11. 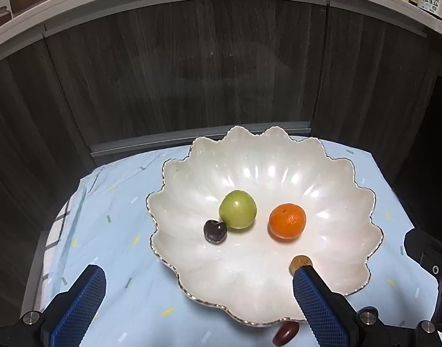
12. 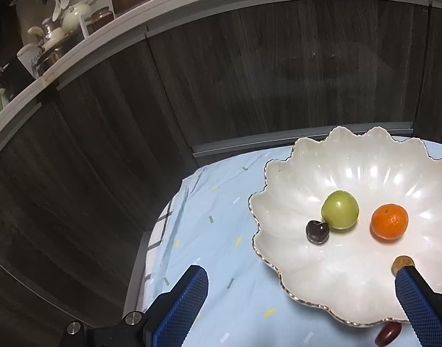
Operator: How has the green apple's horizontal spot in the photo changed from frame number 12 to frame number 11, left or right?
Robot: Left.
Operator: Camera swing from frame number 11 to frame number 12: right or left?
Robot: Left.
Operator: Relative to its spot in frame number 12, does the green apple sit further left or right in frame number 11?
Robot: Left.
